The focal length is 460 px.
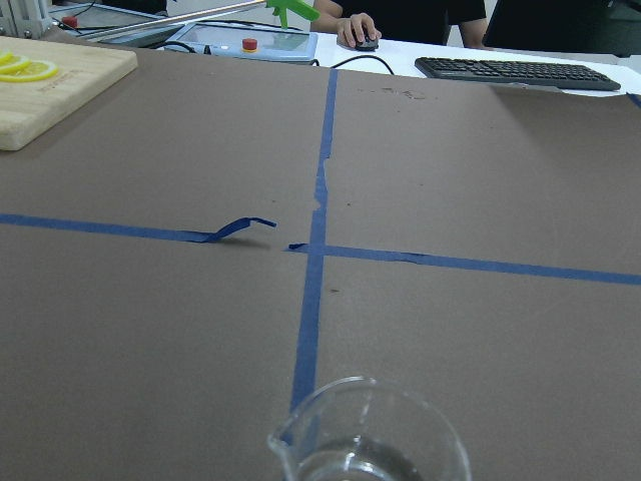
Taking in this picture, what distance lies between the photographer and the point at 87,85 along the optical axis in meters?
0.443

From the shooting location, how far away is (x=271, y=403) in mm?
201

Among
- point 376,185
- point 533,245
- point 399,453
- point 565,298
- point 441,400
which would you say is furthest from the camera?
point 376,185

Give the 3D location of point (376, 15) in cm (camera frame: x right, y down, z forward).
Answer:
(16.7, -68.8, 142.6)

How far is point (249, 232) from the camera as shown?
30.3cm

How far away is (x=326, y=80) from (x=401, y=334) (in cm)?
41.6

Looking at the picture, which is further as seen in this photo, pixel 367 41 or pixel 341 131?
pixel 367 41

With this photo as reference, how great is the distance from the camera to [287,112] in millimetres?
478

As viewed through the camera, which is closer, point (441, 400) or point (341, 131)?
point (441, 400)

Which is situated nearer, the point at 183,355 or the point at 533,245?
the point at 183,355

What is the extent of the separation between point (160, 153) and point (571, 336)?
320mm

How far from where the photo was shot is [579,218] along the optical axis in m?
0.358

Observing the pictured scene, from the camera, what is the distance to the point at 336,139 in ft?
1.430

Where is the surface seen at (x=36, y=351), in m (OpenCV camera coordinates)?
(-0.131, 0.051, 0.212)

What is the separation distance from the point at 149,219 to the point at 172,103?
0.210m

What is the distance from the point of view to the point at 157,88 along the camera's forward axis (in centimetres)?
49.8

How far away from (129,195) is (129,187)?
0.011m

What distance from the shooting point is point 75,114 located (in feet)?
1.394

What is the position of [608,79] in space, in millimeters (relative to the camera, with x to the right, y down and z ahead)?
(652, -362, 1049)

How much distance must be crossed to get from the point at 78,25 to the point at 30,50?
0.528 metres

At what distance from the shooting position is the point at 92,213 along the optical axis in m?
0.302

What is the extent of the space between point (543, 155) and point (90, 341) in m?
0.420

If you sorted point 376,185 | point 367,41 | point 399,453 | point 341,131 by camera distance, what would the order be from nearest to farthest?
1. point 399,453
2. point 376,185
3. point 341,131
4. point 367,41
